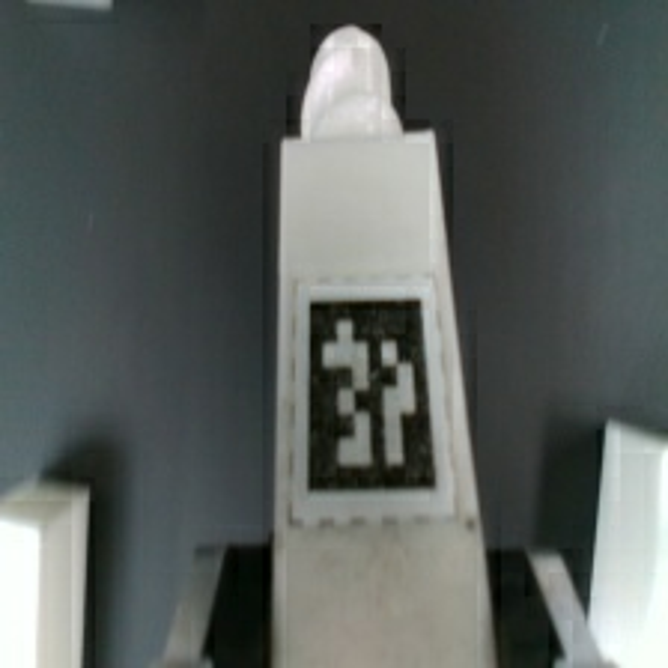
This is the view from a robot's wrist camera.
In the real scene, the spot at pixel (x=216, y=496) and the spot at pixel (x=129, y=171) are separated by 7.4 cm, point to point.
In the real scene, the spot at pixel (x=189, y=234) and the spot at pixel (x=147, y=278) are separated by 1.8 cm, point to point.
In the real scene, the spot at pixel (x=410, y=28) and the spot at pixel (x=645, y=517) are separated by 12.7 cm, point to point.
